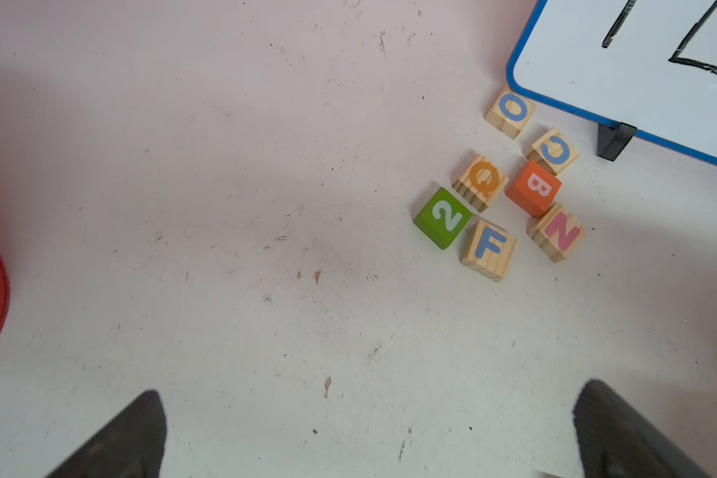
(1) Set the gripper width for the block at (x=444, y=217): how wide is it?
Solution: Approximately 1.2 in.
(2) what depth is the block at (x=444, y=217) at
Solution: Approximately 11.1 in.
